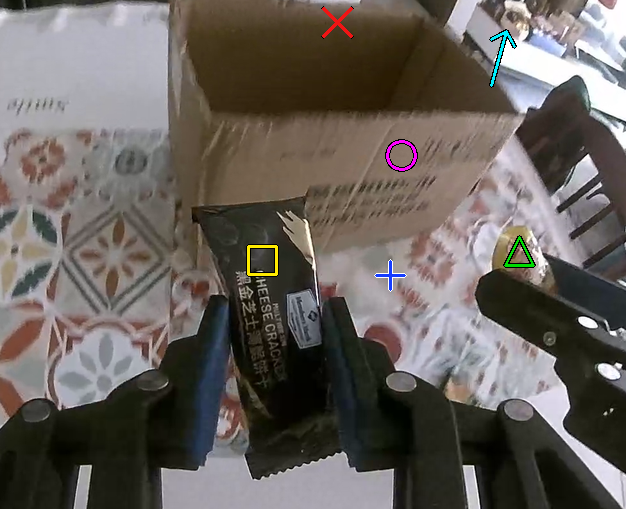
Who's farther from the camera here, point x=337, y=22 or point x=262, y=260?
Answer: point x=337, y=22
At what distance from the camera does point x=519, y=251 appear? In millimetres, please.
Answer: 156 mm
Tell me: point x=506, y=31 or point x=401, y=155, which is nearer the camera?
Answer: point x=401, y=155
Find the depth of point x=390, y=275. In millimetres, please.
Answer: 335 mm
